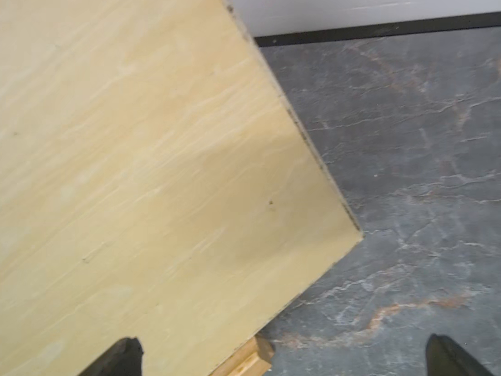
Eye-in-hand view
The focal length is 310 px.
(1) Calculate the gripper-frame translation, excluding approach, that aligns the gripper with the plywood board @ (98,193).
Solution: Left 90 millimeters, up 17 millimeters.
